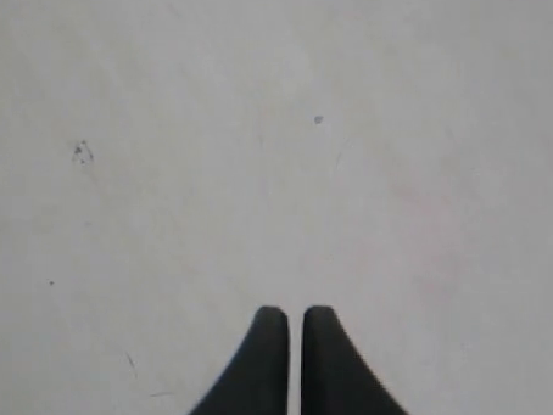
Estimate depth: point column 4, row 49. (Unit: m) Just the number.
0.314
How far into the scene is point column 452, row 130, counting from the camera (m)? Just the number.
0.333
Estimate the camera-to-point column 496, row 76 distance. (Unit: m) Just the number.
0.332
